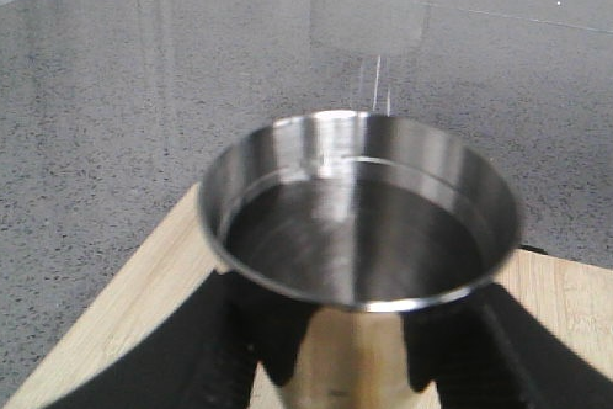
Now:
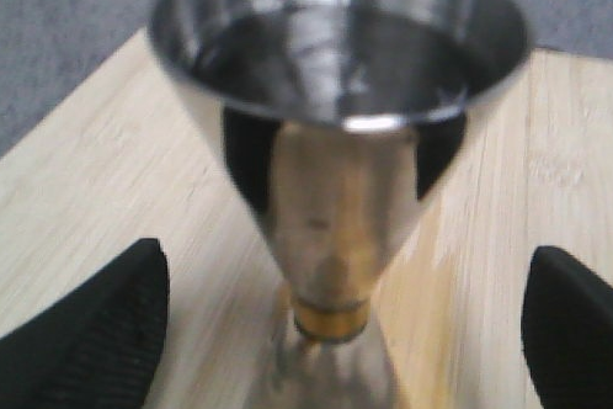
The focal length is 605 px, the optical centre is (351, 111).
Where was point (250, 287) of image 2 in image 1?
out of view
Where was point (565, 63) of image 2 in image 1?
[549, 265]
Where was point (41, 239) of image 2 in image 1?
out of view
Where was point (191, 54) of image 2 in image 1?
moved
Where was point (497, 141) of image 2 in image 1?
hidden
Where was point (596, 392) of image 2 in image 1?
on the gripper
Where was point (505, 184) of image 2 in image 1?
hidden
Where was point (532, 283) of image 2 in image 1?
on the gripper
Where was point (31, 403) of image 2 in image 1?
on the gripper
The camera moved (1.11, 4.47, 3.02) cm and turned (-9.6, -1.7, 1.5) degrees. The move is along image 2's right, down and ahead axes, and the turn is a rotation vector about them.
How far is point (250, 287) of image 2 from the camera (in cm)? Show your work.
Match in image 1: out of view, so can't triangulate
Depth by eye ≈ 17.7 cm
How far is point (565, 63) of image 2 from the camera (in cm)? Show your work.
Match in image 1: (549, 265)
Lens distortion: small
Corrected for the turn = (549, 265) rotated by (9.6, 1.7, -1.5) degrees = (566, 156)
Parallax in y = 156 − 63 = 93 px
Pixels from centre = 156 − 111 = 45 px
Depth = (focal length × move down − pixels from centre × move ahead) ÷ parallax = (605 × 4.47 − 45 × 3.02) ÷ 93 = (2704.35 − 135.9) ÷ 93 = 2568.45 ÷ 93 = 27.6 cm
